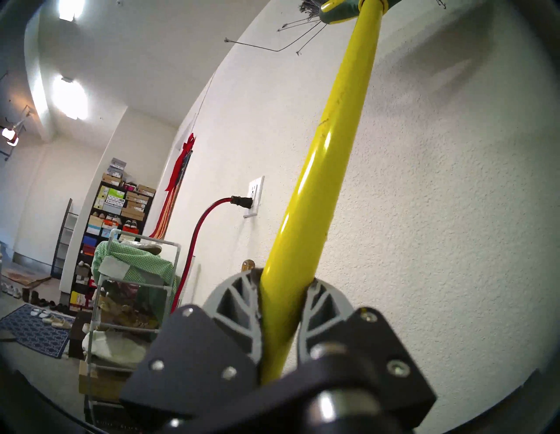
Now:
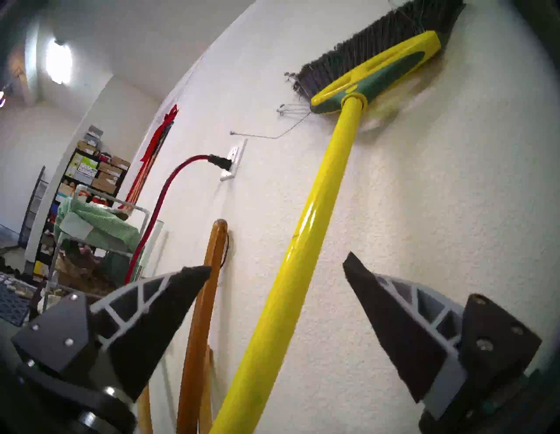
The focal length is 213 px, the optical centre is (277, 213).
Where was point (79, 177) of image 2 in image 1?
[108, 208]
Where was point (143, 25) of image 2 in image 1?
[149, 56]
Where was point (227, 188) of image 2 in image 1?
[251, 225]
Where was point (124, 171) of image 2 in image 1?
[151, 197]
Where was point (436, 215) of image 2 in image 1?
[448, 264]
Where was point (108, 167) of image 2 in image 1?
[135, 196]
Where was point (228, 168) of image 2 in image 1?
[250, 206]
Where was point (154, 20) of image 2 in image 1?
[158, 51]
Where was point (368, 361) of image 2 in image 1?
hidden
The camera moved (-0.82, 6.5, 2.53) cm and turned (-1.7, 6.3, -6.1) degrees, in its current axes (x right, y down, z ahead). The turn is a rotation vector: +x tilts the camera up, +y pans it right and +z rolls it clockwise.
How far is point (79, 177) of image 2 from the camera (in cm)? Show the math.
In image 1: (108, 208)
Lens distortion: too large to triangulate
Depth by eye ≈ 229.9 cm
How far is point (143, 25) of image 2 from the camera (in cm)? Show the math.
In image 1: (149, 56)
Lens distortion: too large to triangulate
Depth by eye ≈ 200.1 cm
